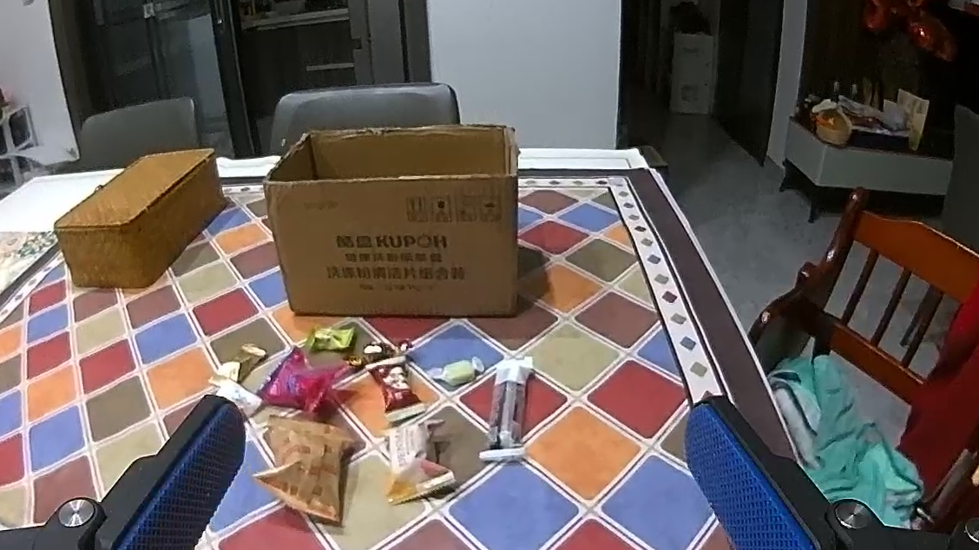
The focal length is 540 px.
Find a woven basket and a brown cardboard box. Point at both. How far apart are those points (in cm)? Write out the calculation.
Woven basket: pixel (121, 238), depth ≈ 55.6 cm
Brown cardboard box: pixel (382, 219), depth ≈ 46.7 cm
Difference across the image ≈ 34.5 cm
Depth difference = 55.6 - 46.7 = 8.9 cm
Straight-line distance = √(difference across the image² + depth difference²) = √(34.5² + 8.9²) = 35.6 cm
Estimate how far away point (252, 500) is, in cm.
33.6
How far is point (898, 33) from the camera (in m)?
1.833
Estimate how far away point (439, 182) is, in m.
0.447
